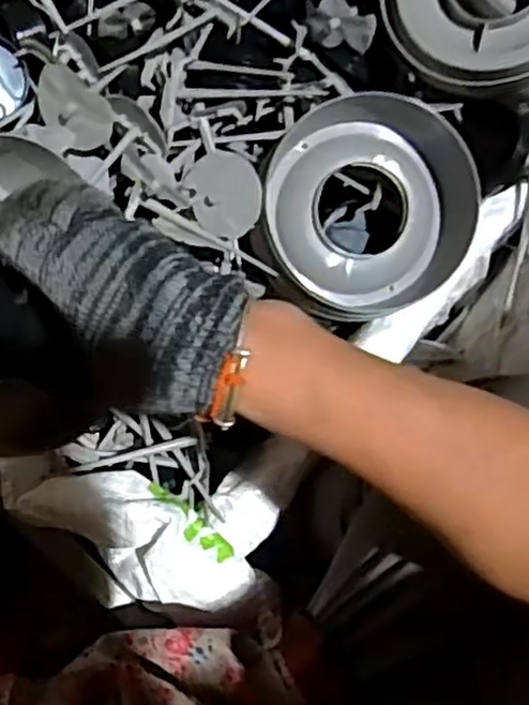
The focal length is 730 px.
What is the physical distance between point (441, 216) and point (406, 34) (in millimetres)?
145

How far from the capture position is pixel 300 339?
1.055ft

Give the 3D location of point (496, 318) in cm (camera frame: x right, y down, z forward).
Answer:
(18.8, -2.5, 66.8)

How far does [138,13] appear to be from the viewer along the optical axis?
62.9 centimetres

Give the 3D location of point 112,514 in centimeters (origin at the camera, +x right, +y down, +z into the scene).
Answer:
(-10.8, 11.5, 49.7)

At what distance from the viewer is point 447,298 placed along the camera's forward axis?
2.069 feet

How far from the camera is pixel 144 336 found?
31.0 cm

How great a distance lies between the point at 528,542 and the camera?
0.313 m

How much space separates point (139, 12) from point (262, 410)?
0.449 meters

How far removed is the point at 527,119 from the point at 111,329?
0.479 m

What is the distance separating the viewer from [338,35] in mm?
636

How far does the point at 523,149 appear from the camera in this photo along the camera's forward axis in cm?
64.9

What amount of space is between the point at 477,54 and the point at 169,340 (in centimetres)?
41.7

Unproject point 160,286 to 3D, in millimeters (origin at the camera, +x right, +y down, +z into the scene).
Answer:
(-46, -27, 313)

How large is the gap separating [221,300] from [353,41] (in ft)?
1.287

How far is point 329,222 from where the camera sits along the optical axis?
646 mm

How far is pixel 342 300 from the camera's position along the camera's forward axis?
24.44 inches
